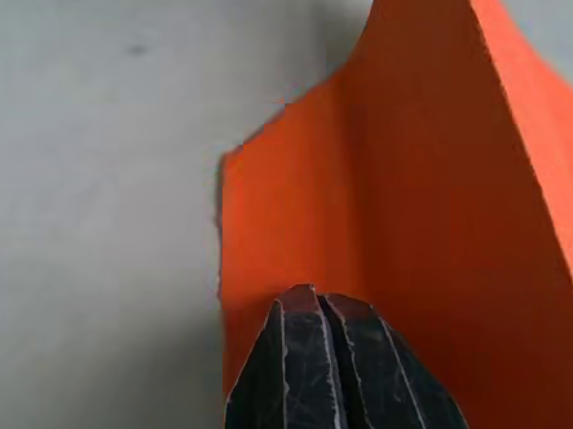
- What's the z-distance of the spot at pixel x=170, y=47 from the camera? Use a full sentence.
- The image puts the spot at pixel x=170, y=47 at a depth of 14.2 centimeters.
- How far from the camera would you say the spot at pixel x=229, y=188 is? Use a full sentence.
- The range from the camera to the spot at pixel x=229, y=188 is 11.8 centimeters.
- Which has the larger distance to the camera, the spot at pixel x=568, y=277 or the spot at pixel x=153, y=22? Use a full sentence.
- Of the spot at pixel x=568, y=277 and the spot at pixel x=153, y=22, the camera is farther from the spot at pixel x=153, y=22.
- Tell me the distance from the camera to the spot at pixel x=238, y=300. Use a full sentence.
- The camera sees the spot at pixel x=238, y=300 at a depth of 10.4 centimeters.
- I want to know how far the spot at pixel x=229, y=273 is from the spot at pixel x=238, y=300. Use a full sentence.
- A string stretched from the spot at pixel x=229, y=273 to the spot at pixel x=238, y=300 would measure 0.7 centimeters.
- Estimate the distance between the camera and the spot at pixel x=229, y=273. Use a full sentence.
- From the viewpoint of this photo, the spot at pixel x=229, y=273 is 10.7 centimeters away.
